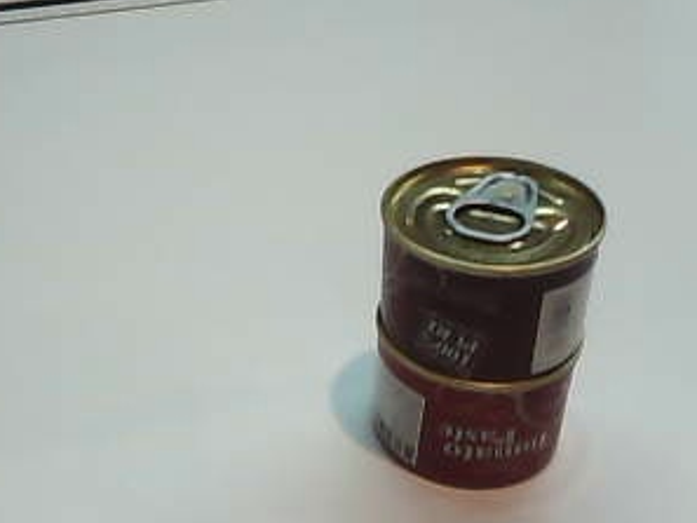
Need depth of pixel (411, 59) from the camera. Roughly 20.5in from the viewpoint.
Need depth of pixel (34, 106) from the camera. Roughly 18.4in from the viewpoint.
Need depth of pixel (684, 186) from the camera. Roughly 16.9in from the viewpoint.
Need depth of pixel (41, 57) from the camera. Roughly 20.2in from the viewpoint.
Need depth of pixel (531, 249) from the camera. Roughly 10.1in from the viewpoint.
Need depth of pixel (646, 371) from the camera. Roughly 13.1in from the viewpoint.
